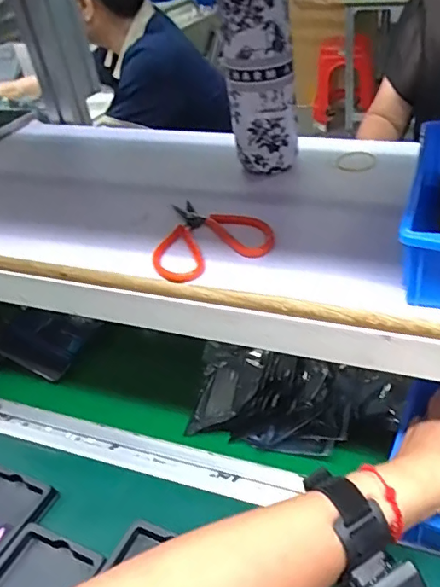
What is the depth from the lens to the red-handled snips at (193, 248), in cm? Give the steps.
Edge pixels: (156, 246), (274, 246)
Actual span across the line of sight ≈ 10.5 cm
Span in the image = 274 - 156 = 118 px
Focal length ≈ 520 px
Distance = focal length × actual span / span in the image = 520 × 10.5 / 118 = 46.3 cm
